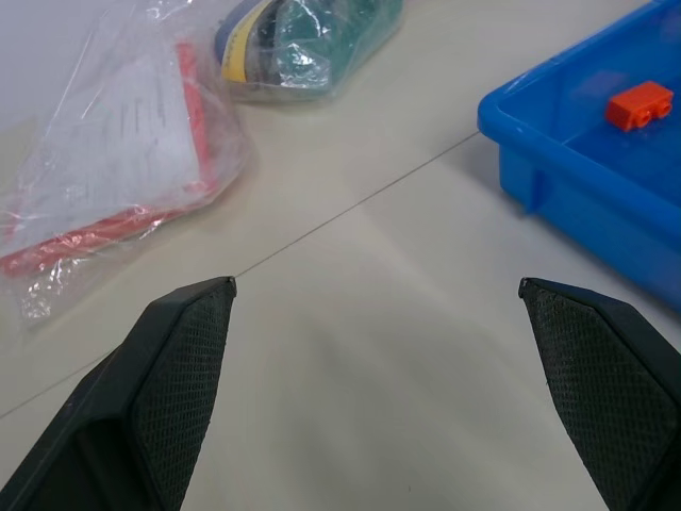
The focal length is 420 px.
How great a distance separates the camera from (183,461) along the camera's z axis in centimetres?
7.0

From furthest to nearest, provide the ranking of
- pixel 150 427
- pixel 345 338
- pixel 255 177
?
pixel 255 177, pixel 345 338, pixel 150 427

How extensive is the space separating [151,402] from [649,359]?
75 mm

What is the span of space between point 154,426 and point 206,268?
0.21 metres

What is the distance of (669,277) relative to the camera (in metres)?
0.17

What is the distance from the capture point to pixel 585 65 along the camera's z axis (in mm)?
220

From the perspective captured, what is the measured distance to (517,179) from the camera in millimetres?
222

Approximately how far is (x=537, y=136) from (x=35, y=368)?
293 mm

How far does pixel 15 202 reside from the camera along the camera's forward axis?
0.28 m

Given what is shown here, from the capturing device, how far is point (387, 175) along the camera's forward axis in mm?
272

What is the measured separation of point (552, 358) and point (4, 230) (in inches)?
12.76

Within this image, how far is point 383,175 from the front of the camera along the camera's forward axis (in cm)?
27.4

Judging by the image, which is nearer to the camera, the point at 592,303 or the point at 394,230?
the point at 592,303

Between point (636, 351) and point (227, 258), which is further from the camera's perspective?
point (227, 258)

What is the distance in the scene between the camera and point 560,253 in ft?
0.69

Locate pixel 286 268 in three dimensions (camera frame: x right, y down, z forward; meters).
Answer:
(-0.032, 0.006, 0.247)

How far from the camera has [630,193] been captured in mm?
158

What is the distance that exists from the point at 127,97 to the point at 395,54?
222 millimetres

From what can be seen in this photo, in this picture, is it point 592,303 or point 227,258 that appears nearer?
point 592,303

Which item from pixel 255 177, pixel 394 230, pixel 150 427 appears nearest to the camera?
pixel 150 427

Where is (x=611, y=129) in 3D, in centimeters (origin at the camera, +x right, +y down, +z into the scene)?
(16.4, -7.8, 25.1)

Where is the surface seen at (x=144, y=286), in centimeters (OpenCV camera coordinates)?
(-12.2, 1.8, 25.9)

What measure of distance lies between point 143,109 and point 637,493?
32.0 centimetres
